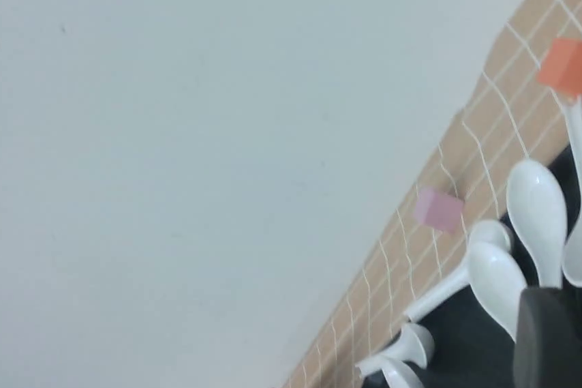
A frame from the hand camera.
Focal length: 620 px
- depth at the orange cube located at 579,66: 42.3cm
- depth at the white spoon located at 533,194: 42.7cm
- depth at the pink cube located at 440,207: 58.1cm
- the pink cube located at 440,207 width estimate: 4.3cm
